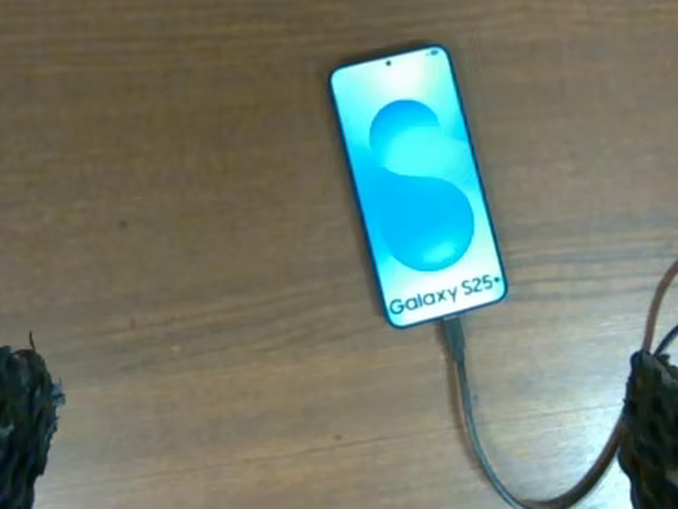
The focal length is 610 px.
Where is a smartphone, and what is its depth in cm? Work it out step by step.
Location: (396, 97)
Edge pixels: (386, 57), (450, 315)
Span in pixels = sqrt((450 - 386)**2 + (315 - 57)**2) = 266 px
Physical span ~ 15.7 cm
Distance from the camera = focal length * physical span / span in pixels = 610 * 15.7 / 266 = 36.0 cm
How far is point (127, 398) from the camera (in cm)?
34.1
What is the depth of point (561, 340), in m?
0.372
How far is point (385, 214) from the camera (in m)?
0.355
